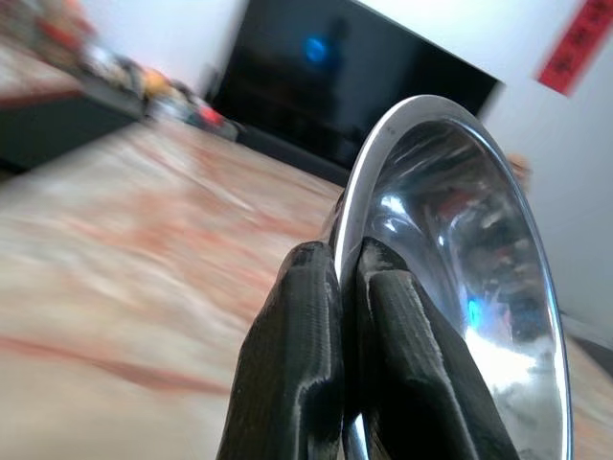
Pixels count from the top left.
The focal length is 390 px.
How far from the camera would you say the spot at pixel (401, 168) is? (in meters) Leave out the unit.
0.15
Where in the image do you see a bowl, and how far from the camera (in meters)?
(460, 287), 0.19 metres
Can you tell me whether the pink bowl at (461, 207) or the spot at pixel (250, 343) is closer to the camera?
not in view
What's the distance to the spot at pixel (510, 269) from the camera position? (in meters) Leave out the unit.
0.20
